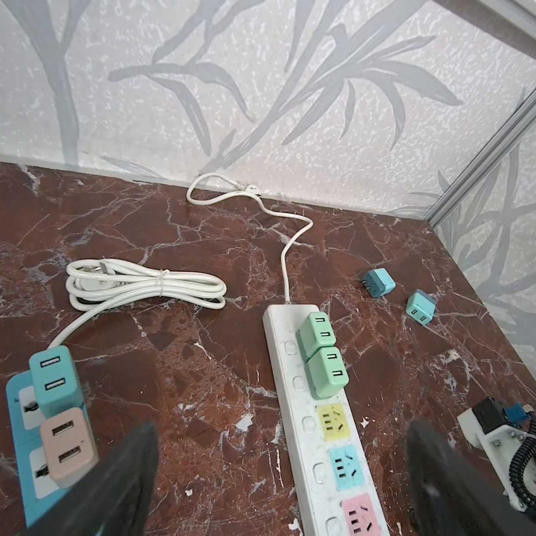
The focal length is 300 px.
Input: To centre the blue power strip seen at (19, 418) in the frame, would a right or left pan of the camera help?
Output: Left
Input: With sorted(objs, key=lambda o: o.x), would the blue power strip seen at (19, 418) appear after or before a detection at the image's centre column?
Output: Before
